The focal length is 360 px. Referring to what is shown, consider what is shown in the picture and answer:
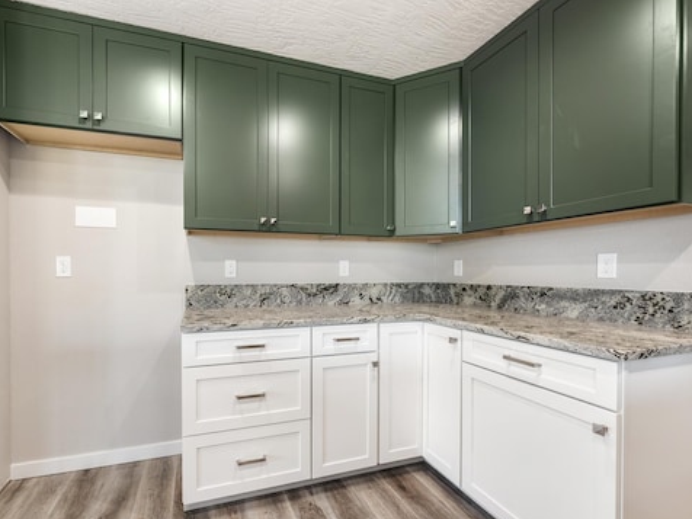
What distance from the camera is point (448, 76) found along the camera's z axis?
7.67ft

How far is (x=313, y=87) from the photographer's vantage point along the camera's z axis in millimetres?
2193

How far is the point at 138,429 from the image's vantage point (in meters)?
1.97

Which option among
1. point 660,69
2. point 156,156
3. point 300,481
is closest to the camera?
point 660,69

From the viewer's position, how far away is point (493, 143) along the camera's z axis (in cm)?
211

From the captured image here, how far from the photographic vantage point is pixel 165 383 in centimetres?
205

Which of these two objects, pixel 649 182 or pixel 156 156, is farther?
pixel 156 156

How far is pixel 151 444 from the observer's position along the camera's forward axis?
2.00 meters

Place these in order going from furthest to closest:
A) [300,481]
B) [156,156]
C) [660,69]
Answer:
1. [156,156]
2. [300,481]
3. [660,69]

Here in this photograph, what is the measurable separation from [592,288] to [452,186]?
0.89 meters

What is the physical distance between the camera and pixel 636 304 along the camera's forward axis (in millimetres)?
1738

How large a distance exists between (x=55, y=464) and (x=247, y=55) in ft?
8.38

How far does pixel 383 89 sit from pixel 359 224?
0.89 metres

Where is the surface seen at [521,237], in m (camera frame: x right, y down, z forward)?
(1.01, -0.12, 2.29)

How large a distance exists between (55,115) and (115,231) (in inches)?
25.6

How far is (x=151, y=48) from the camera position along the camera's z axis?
5.89 feet

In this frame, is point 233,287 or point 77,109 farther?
point 233,287

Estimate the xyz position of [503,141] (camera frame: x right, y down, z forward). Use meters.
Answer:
(0.81, -0.61, 2.05)

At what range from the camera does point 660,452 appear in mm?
1286

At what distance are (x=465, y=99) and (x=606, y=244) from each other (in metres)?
1.11

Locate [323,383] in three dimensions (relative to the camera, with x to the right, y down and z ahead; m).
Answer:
(-0.13, 0.64, 1.80)

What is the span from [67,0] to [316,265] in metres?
1.88
